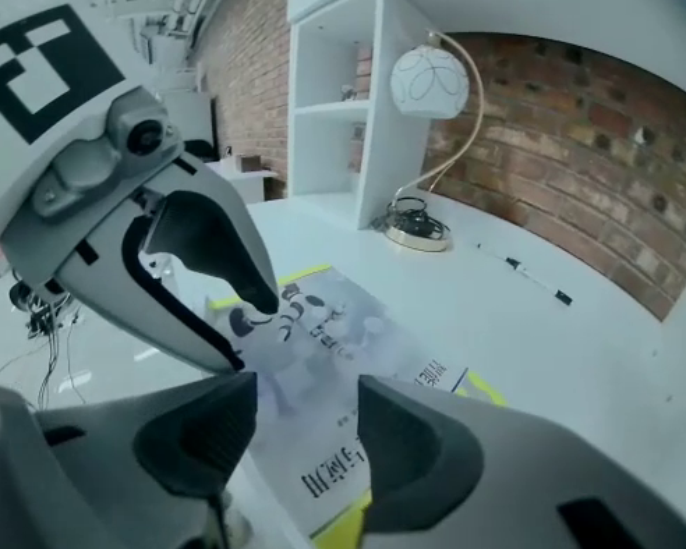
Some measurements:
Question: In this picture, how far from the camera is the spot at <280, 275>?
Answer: 0.283 m

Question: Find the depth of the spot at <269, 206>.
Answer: 0.537 m

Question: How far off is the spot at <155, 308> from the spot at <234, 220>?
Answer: 0.066 m

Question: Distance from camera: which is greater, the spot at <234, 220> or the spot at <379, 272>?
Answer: The spot at <379, 272>

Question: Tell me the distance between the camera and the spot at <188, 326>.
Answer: 0.080 m

